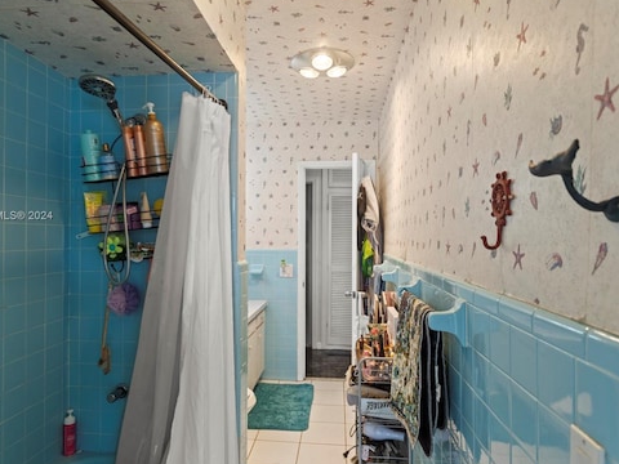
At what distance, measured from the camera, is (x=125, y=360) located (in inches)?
68.5

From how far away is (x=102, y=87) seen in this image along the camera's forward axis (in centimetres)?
144

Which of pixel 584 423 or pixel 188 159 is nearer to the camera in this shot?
pixel 584 423

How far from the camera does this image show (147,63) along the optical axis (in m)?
1.56

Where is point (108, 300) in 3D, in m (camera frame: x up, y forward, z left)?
(-0.29, 1.66, 0.85)

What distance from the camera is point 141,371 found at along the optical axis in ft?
5.02

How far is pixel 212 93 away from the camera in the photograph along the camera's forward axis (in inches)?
63.4

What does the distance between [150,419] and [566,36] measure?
5.69 feet

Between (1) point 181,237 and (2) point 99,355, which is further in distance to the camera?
(2) point 99,355

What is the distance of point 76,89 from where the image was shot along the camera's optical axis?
1730 millimetres

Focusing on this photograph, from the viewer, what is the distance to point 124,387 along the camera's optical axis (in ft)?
5.62

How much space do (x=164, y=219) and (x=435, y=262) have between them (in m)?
0.98

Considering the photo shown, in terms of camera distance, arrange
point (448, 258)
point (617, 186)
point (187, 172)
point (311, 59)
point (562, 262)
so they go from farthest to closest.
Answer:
point (311, 59), point (187, 172), point (448, 258), point (562, 262), point (617, 186)

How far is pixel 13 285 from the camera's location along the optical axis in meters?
1.46

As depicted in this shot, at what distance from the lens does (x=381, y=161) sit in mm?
3285

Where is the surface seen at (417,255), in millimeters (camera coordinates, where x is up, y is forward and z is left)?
(-97, 1670, -449)

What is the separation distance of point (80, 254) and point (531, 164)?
70.7 inches

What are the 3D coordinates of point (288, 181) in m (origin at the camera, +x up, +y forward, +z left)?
(0.47, 3.62, 0.20)

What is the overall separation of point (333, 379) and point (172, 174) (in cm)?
281

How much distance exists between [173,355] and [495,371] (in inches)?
41.9

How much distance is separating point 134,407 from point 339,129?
2.77 meters

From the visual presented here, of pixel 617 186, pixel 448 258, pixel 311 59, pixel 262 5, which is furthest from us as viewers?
pixel 311 59

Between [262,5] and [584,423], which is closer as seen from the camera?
[584,423]
